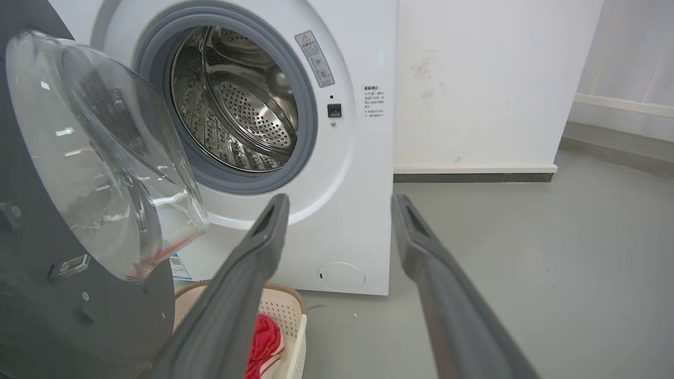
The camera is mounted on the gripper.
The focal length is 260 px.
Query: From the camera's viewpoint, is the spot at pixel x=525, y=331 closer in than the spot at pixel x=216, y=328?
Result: No
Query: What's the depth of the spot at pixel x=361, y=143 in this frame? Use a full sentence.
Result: The range from the camera to the spot at pixel x=361, y=143 is 43.2 centimetres.
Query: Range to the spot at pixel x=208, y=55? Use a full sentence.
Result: The z-distance from the camera to the spot at pixel x=208, y=55 is 77.4 centimetres.
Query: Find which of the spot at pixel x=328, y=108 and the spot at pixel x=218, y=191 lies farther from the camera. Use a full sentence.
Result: Checking the spot at pixel x=328, y=108 against the spot at pixel x=218, y=191, the farther from the camera turns out to be the spot at pixel x=218, y=191.
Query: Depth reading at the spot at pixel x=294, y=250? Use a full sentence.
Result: Seen from the camera, the spot at pixel x=294, y=250 lies at a depth of 58.7 centimetres.
